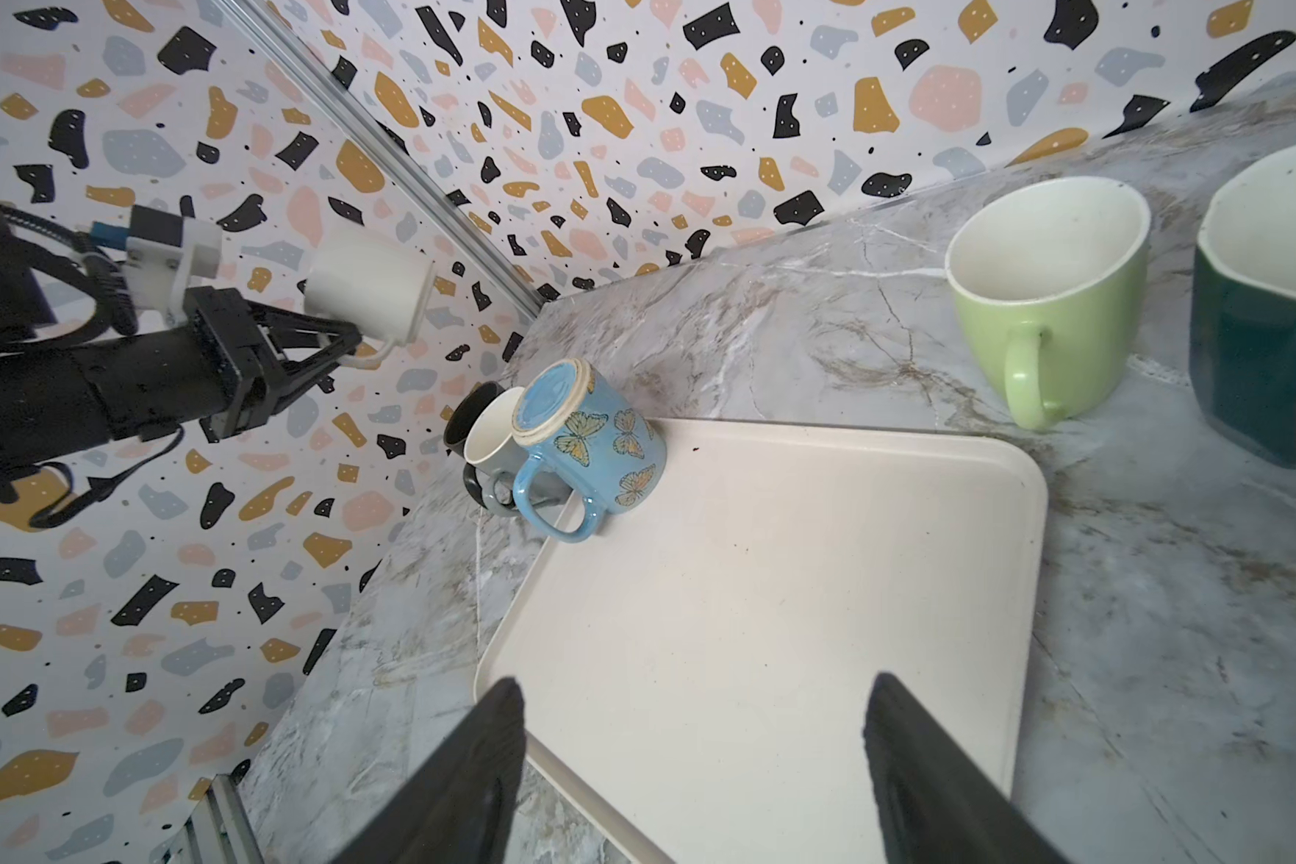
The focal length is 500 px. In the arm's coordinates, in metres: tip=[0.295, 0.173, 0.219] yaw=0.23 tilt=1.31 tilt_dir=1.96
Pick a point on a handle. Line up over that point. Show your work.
Handle: pixel (1036, 415)
Where the gripper would land: (941, 852)
Offset right in the image ≈ 0.104 m
Offset up in the image ≈ 0.132 m
Image right, in the arm's axes = (cos(yaw), sin(yaw)) = (cos(0.23), sin(0.23)) = (0.974, 0.228)
Image up, in the arm's axes = (-sin(yaw), cos(yaw)) = (-0.228, 0.974)
Move = offset right × image right + offset up × image up = 0.104 × (0.974, 0.228) + 0.132 × (-0.228, 0.974) = (0.071, 0.152) m
Goal = tip + move = (0.295, 0.173) + (0.071, 0.152) = (0.366, 0.325) m
Distance to move = √(0.071² + 0.152²) = 0.168 m
Lined up to begin with (within 0.02 m)? 0.168 ≥ 0.02, so no
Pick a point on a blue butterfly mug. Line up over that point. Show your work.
Blue butterfly mug: pixel (581, 430)
Where the gripper would land: (941, 852)
Offset right in the image ≈ -0.165 m
Offset up in the image ≈ 0.237 m
Image right, in the arm's axes = (cos(yaw), sin(yaw)) = (cos(0.23), sin(0.23)) = (0.974, 0.228)
Image up, in the arm's axes = (-sin(yaw), cos(yaw)) = (-0.228, 0.974)
Move = offset right × image right + offset up × image up = -0.165 × (0.974, 0.228) + 0.237 × (-0.228, 0.974) = (-0.215, 0.193) m
Goal = tip + move = (0.295, 0.173) + (-0.215, 0.193) = (0.080, 0.366) m
Distance to move = √((-0.215)² + 0.193²) = 0.289 m
Lined up to begin with (within 0.02 m)? 0.289 ≥ 0.02, so no
